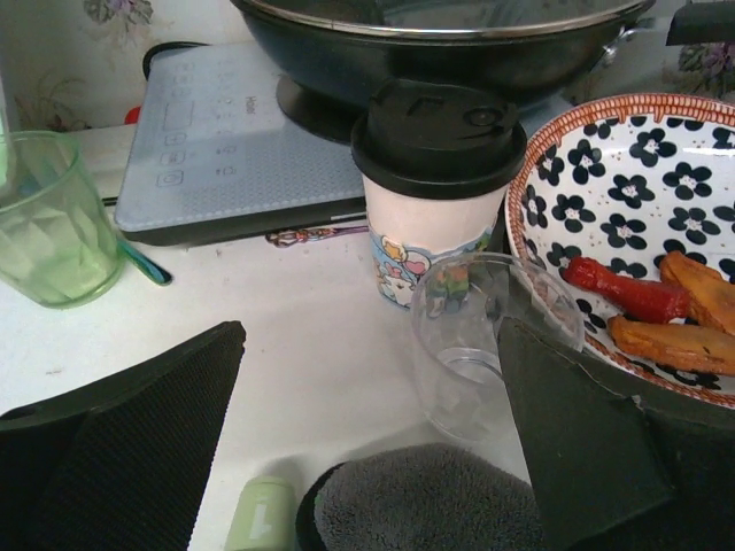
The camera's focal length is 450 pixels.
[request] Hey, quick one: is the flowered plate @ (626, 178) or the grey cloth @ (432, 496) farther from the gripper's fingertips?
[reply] the flowered plate
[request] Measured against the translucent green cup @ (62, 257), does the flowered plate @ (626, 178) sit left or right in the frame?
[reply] right
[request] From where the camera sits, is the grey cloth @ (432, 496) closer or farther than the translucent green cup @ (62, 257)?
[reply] closer
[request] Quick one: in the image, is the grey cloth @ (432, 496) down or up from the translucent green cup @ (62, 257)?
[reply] down
